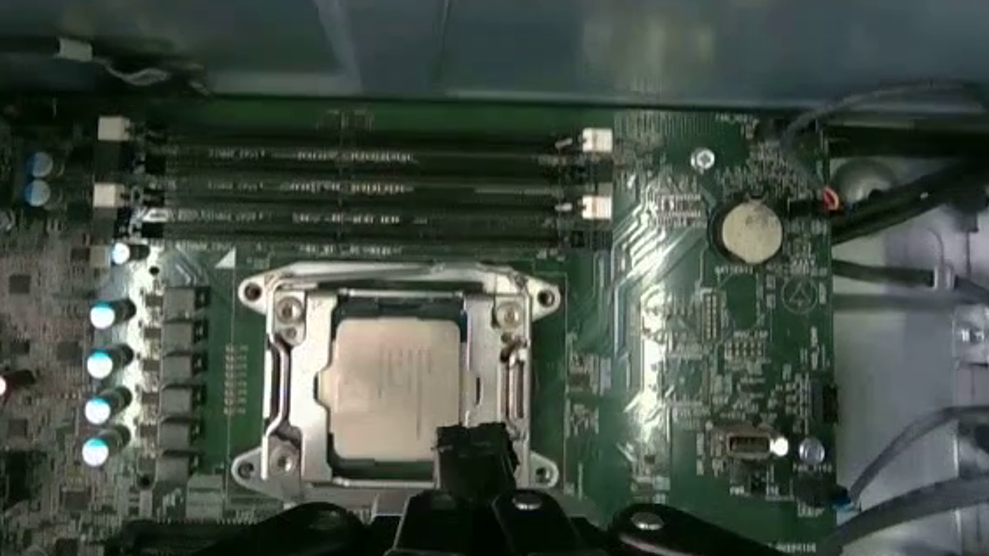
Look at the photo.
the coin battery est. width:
2.1 centimeters
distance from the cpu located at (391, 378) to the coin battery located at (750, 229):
12.4 centimeters
